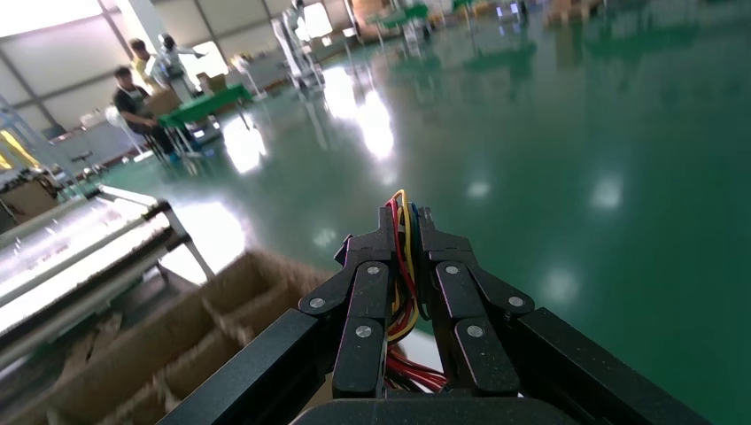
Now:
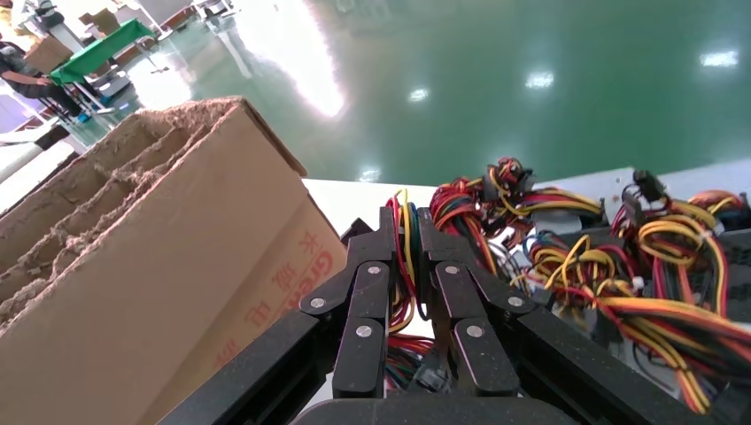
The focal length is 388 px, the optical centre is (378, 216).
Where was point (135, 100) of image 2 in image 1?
[221, 150]
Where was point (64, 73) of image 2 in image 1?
[170, 119]
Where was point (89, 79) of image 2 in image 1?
[188, 125]
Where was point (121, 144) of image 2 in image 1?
[231, 278]
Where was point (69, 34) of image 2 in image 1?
[184, 87]
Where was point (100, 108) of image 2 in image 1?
[189, 151]
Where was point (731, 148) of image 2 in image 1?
out of view
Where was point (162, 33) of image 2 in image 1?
[258, 94]
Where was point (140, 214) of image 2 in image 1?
out of view
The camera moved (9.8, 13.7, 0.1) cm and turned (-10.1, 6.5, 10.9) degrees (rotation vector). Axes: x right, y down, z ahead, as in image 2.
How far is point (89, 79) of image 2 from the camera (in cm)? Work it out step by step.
In image 1: (188, 125)
Lens distortion: small
With the camera's turn undone = (188, 125) rotated by (10.1, -6.5, -10.9) degrees = (95, 88)
Disparity in y = 88 - 79 = 9 px, too small to triangulate
Depth ≈ 533.3 cm
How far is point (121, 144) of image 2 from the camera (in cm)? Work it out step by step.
In image 1: (231, 278)
Lens distortion: small
With the camera's turn undone = (231, 278) rotated by (10.1, -6.5, -10.9) degrees = (190, 242)
Disparity in y = 242 - 144 = 98 px
Pixels from centre = 242 - 216 = 26 px
Depth = (focal length · move down - pixels from centre · move ahead) / disparity = (388 · 13.7 - 26 · 0.1) / 98 = (5315.6 - 2.6) / 98 = 5313 / 98 = 54.2 cm
